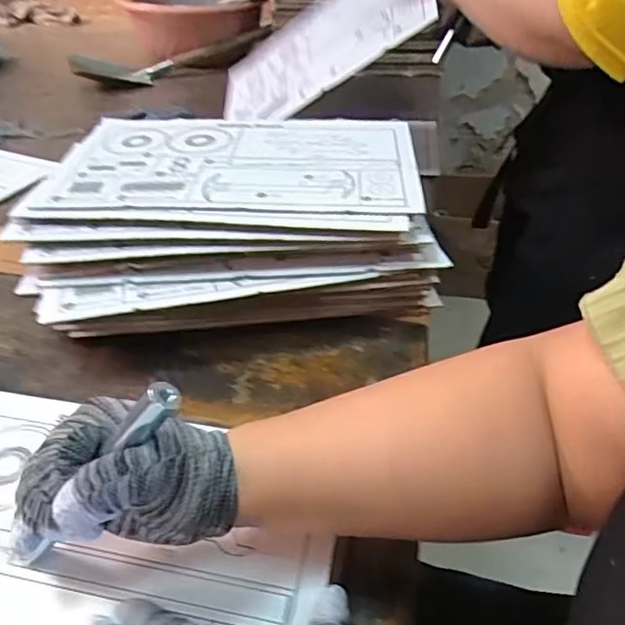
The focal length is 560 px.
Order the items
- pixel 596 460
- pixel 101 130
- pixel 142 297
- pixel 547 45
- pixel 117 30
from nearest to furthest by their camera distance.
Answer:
pixel 596 460
pixel 142 297
pixel 547 45
pixel 101 130
pixel 117 30

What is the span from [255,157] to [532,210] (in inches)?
16.39

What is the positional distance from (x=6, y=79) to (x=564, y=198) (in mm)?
1323

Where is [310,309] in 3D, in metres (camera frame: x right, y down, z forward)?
(-0.003, -0.002, 0.567)

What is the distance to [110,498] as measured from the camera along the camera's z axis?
245mm

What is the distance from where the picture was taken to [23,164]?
901mm

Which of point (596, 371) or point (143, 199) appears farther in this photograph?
point (143, 199)

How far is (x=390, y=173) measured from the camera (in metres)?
0.590

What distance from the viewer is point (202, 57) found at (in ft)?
4.428

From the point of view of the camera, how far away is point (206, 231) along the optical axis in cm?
51.4

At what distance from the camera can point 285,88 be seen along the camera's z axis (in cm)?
86.7

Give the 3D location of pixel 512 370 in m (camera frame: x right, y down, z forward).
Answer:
(0.107, 0.032, 0.308)

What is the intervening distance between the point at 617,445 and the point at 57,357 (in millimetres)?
467

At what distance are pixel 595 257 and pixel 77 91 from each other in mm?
1098

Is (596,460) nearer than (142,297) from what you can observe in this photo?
Yes

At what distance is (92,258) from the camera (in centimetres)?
51.0

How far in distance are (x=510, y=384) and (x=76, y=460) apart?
225 mm

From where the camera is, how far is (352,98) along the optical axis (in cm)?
132.3

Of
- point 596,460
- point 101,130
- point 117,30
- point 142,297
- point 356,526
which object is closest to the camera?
point 596,460

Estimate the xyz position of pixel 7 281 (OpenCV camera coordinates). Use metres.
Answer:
(-0.348, -0.034, 0.631)

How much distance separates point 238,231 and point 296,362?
0.431 ft

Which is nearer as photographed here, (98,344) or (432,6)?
(98,344)

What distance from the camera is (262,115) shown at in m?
0.867
